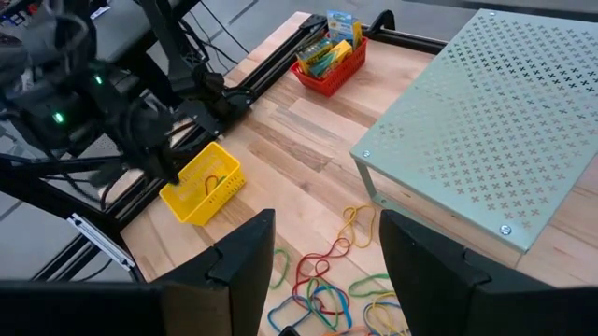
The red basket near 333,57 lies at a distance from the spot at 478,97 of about 12.6 inches.
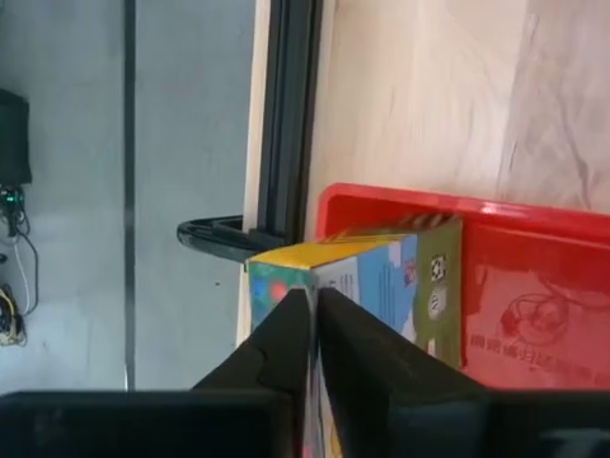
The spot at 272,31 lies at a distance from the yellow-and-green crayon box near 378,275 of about 6.2 inches.
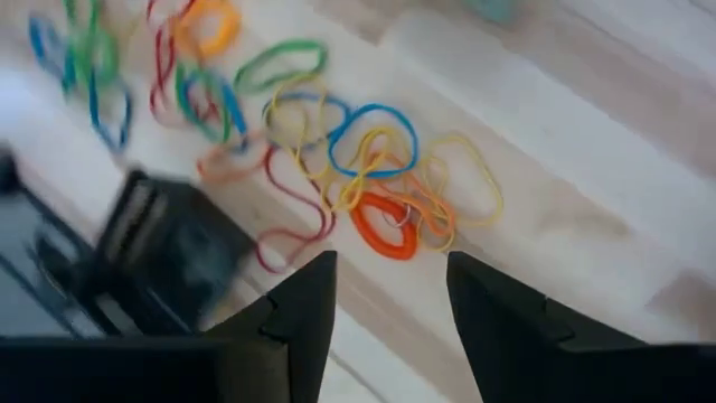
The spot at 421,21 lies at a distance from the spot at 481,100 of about 2.6 inches.
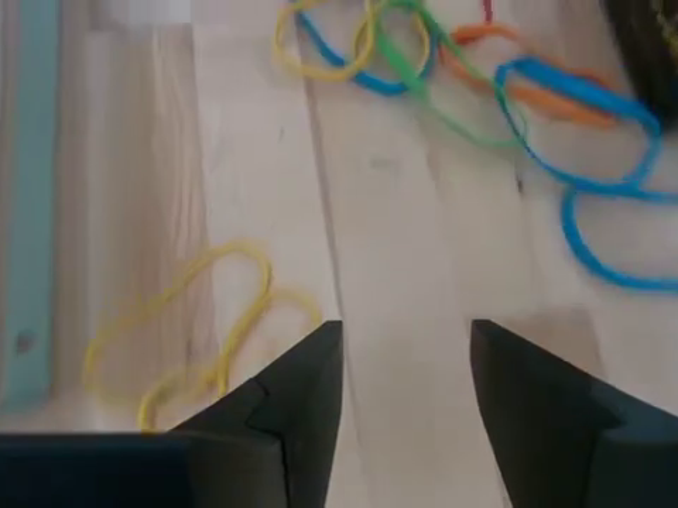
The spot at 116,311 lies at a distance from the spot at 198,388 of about 1.6 inches.
